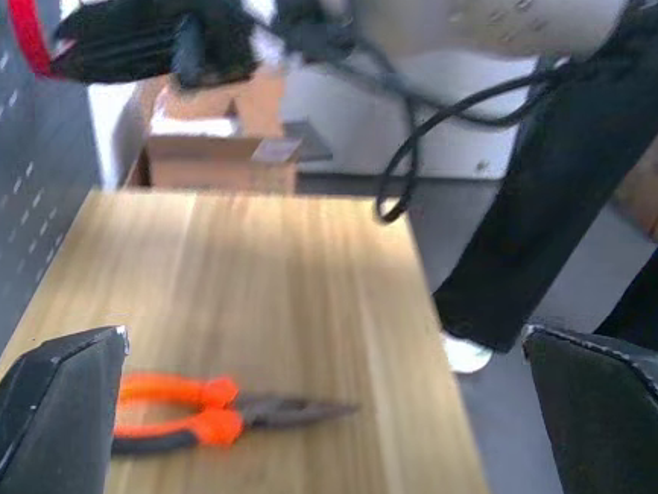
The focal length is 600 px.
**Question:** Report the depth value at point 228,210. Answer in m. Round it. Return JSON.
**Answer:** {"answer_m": 0.51}

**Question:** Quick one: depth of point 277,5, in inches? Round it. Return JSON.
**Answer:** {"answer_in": 12}

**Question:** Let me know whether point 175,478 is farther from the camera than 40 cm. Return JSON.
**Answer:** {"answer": false}

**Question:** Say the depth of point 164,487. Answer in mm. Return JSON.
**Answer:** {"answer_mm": 281}

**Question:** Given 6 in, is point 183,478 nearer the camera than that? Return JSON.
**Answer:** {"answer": false}

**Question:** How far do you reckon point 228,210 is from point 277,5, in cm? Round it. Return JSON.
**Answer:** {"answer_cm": 24}

